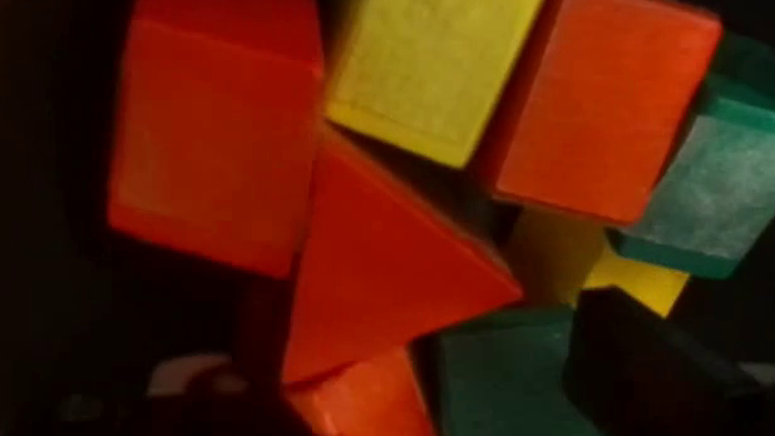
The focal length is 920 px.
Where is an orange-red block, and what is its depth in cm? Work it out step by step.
Position in the image: (607, 98)
Edges: (517, 67), (677, 137)
Apparent span = √((677 − 517)² + (137 − 67)²) = 175 px
Actual span ≈ 2.8 cm
Depth = focal length × actual span / apparent span = 920 × 2.8 / 175 = 14.7 cm
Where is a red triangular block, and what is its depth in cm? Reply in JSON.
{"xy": [389, 263], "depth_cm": 15.1}
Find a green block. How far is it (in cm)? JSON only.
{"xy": [528, 426], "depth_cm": 16.5}
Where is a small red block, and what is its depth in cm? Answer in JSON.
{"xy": [370, 411], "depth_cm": 16.5}
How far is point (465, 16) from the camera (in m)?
0.138
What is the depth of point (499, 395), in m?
0.170
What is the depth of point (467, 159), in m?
0.148
